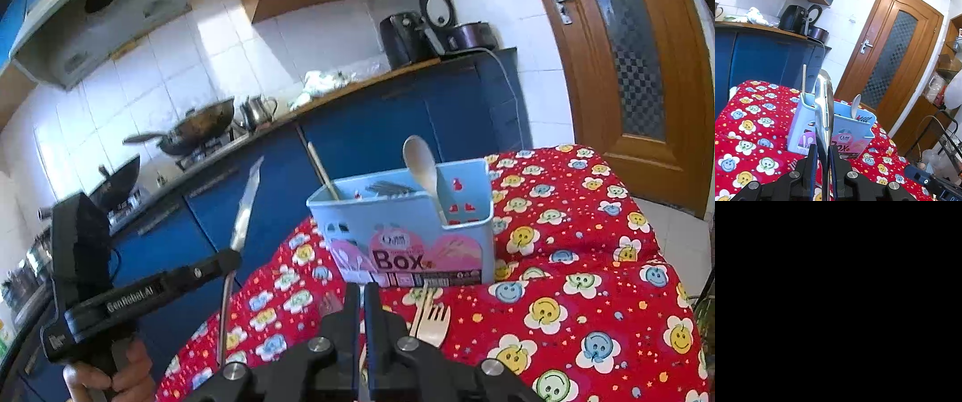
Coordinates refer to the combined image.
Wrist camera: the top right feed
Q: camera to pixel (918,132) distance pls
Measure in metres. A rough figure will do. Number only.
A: 1.15
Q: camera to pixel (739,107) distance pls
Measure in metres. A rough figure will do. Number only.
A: 0.27
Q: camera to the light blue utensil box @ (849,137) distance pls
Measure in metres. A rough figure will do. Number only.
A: 0.27
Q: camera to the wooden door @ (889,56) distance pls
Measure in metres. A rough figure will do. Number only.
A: 1.42
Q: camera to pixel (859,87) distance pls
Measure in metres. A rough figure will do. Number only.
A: 1.59
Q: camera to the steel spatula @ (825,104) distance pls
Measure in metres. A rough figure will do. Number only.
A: 0.14
